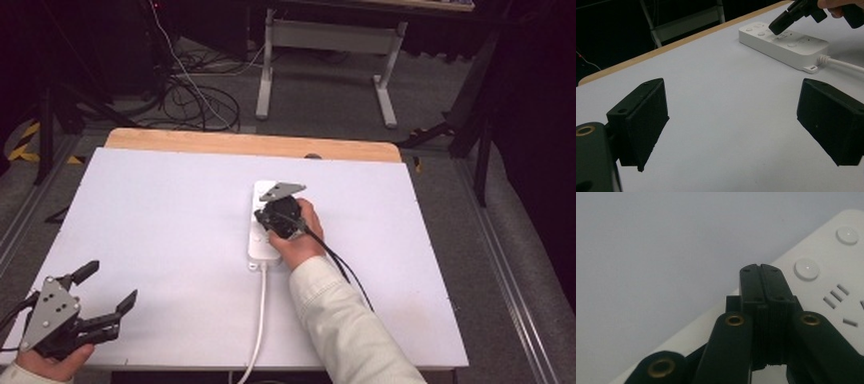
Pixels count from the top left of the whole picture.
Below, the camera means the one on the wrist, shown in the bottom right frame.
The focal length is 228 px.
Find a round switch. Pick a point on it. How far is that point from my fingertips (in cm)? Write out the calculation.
Where the fingertips would meet: at (752, 282), depth ≈ 11.2 cm
Round switch: at (806, 268), depth ≈ 13.5 cm
Ahead = object depth - fingertip depth = 13.5 - 11.2 = 2.3 cm
Right of the fingertips ≈ 3.4 cm
Down from the fingertips ≈ -0.7 cm
Distance = √(ahead² + right² + down²) = √(2.3² + 3.4² + (-0.7)²) = 4.2 cm
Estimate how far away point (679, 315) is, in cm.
14.9
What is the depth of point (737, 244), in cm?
18.4
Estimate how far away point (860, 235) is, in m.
0.15
